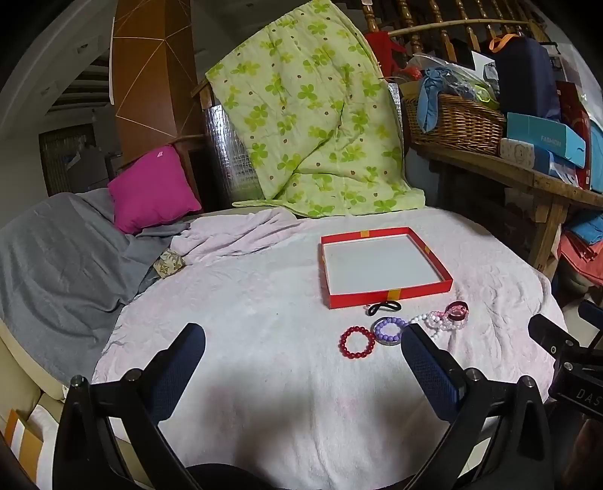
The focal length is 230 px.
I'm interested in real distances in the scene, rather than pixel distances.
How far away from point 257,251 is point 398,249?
17.32 inches

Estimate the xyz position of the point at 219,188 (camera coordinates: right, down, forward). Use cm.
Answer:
(-45.4, -39.0, 118.3)

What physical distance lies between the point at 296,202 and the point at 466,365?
892mm

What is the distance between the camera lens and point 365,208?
34.39 inches

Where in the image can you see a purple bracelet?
[390, 329]

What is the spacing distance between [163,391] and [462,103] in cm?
99.2

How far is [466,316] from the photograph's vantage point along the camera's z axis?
1.101 feet

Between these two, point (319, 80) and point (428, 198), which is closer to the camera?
point (319, 80)

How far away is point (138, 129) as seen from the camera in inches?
31.65

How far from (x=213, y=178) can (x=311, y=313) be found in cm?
104.5

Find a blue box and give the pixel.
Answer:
(544, 140)

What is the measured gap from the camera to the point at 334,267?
1.827 ft

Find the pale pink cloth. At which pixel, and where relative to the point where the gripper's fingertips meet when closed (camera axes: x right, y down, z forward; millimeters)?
[263,377], offset (-59, 153, 200)

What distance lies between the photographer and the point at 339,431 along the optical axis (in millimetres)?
237

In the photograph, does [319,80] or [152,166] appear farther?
[319,80]

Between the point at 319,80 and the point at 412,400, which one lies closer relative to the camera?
the point at 412,400

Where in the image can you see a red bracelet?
(357, 342)

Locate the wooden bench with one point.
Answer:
(527, 177)

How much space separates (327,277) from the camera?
0.513 m

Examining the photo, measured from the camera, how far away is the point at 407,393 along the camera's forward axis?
262 mm

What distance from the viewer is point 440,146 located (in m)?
0.705

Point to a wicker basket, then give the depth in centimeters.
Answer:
(452,121), 60.8 centimeters

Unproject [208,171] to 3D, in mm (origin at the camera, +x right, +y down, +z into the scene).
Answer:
(-499, -470, 1116)
